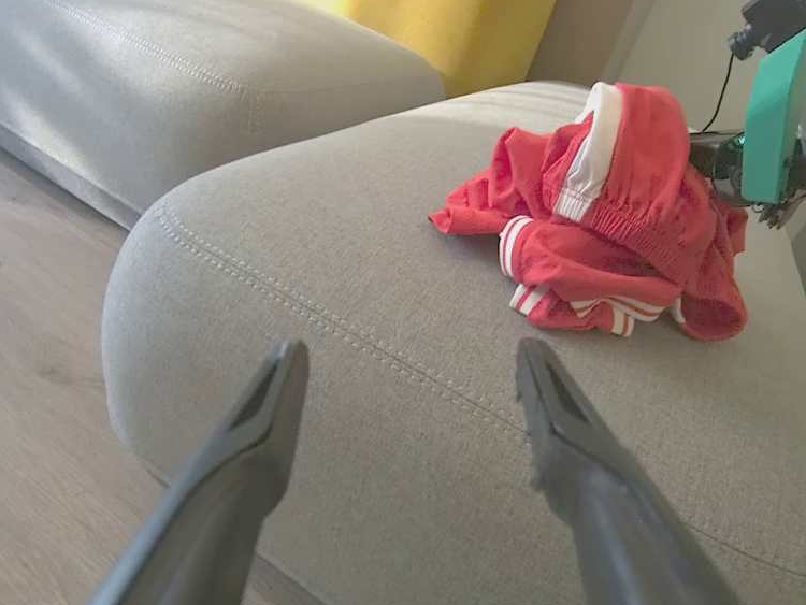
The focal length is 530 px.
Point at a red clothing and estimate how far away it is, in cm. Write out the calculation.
Location: (617, 229)
Opposite edges: (510, 301), (707, 179)
Size in pixels = √((707 − 510)² + (301 − 179)²) = 232 px
True size ≈ 13.6 cm
Depth = focal length × true size / size in pixels = 530 × 13.6 / 232 = 31.1 cm
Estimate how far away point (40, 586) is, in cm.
44.2
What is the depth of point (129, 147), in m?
0.694
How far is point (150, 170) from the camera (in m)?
0.694
